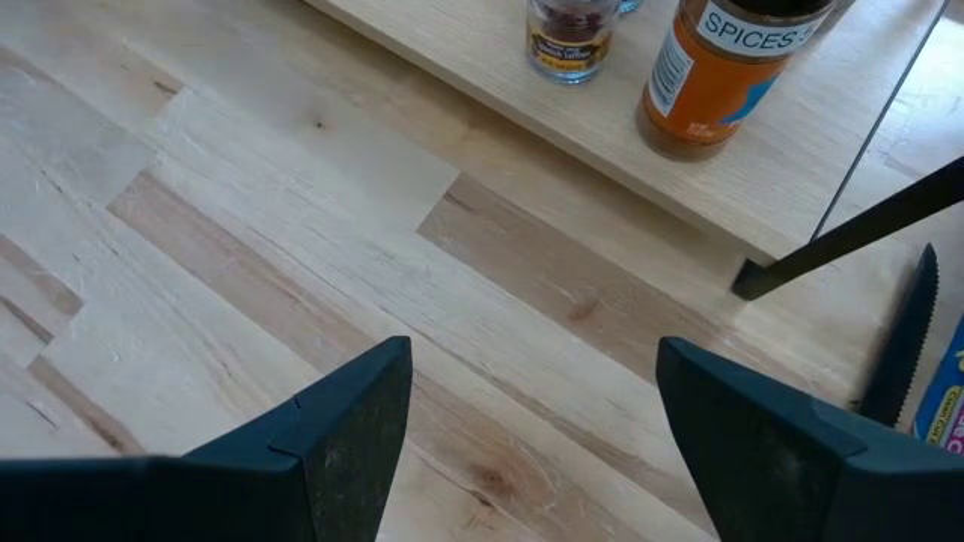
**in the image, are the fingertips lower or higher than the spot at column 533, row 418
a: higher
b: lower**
a: higher

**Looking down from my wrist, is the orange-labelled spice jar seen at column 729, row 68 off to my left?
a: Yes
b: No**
b: No

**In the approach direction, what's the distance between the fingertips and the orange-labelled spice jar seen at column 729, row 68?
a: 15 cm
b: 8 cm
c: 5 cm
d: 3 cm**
b: 8 cm

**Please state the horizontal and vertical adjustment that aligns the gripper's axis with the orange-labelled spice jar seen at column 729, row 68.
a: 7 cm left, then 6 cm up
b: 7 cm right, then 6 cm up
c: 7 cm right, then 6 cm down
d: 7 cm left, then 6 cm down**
b: 7 cm right, then 6 cm up

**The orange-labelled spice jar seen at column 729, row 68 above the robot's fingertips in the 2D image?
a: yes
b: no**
a: yes

